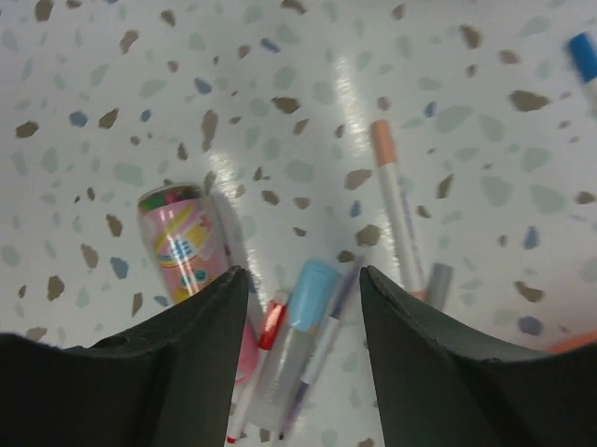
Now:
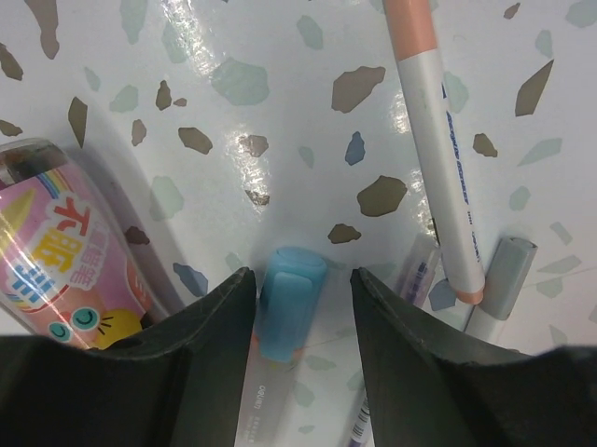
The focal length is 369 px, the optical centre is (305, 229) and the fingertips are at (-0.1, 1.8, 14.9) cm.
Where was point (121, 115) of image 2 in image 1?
[233, 181]
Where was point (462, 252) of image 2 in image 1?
[412, 268]
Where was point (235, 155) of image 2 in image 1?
[291, 207]
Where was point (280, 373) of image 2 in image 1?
[300, 342]
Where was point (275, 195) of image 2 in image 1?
[310, 231]
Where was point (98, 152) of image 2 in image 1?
[215, 199]
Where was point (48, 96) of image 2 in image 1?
[197, 169]
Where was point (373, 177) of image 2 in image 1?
[364, 225]
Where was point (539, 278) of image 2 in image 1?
[460, 292]
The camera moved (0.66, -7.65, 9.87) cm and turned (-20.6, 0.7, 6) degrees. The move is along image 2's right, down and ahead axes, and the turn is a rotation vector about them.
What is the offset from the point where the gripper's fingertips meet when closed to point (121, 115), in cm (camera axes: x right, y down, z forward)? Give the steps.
Same point in image 1: (233, 181)
Lens distortion: small
With the camera's turn undone = (233, 181) rotated by (20.6, -0.7, -6) degrees = (207, 42)
Disparity in x = 207 − 121 = 86 px
Pixels from centre = 207 − 305 = -98 px
Depth = (focal length × move right − pixels from centre × move ahead) ÷ disparity = (369 × 0.66 − (-98) × 9.87) ÷ 86 = (243.54 − (-967.26)) ÷ 86 = 1210.8 ÷ 86 = 14.1 cm
Right of the camera = (x − centre x) × depth ÷ focal length = (121 − 305) × 14.1 ÷ 369 = -7.0 cm
Down from the camera = (y − centre y) × depth ÷ focal length = (115 − 229) × 14.1 ÷ 369 = -4.4 cm
From the fingertips = (right, down, depth) − fingertips = (-7.0, -4.4, 14.1) − (-0.1, 1.8, 14.9) = (-6.9, -6.2, -0.8) cm
Is that point where the fingertips would close? no
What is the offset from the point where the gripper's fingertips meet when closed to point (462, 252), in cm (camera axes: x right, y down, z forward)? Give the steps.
Same point in image 1: (412, 268)
Lens distortion: small
With the camera's turn undone = (412, 268) rotated by (20.6, -0.7, -6) degrees = (407, 122)
Disparity in y = 122 − 252 = -130 px
Pixels from centre = 122 − 229 = -107 px
Depth = (focal length × move down − pixels from centre × move ahead) ÷ disparity = (369 × (-7.65) − (-107) × 9.87) ÷ (-130) = (-2822.85 − (-1056.09)) ÷ (-130) = -1766.76 ÷ (-130) = 13.6 cm
Right of the camera = (x − centre x) × depth ÷ focal length = (462 − 305) × 13.6 ÷ 369 = 5.8 cm
Down from the camera = (y − centre y) × depth ÷ focal length = (252 − 229) × 13.6 ÷ 369 = 0.8 cm
From the fingertips = (right, down, depth) − fingertips = (5.8, 0.8, 13.6) − (-0.1, 1.8, 14.9) = (5.9, -1.0, -1.3) cm
Is that point where the fingertips would close? no
